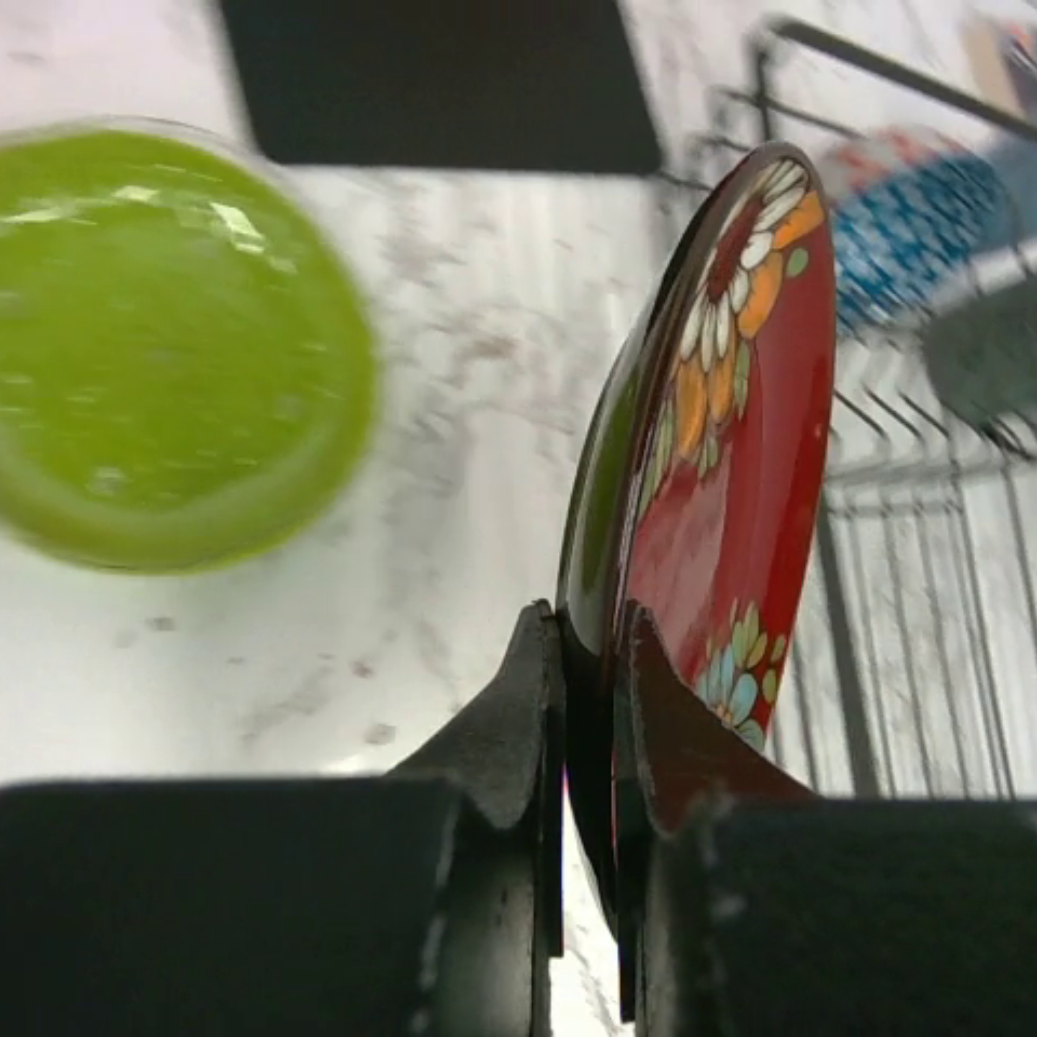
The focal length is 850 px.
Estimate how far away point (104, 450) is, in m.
0.28
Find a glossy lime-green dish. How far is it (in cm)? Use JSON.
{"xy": [141, 372], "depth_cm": 28.5}
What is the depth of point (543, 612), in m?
0.14
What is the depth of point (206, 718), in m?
0.28
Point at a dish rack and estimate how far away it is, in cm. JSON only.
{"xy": [932, 508], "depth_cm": 53.2}
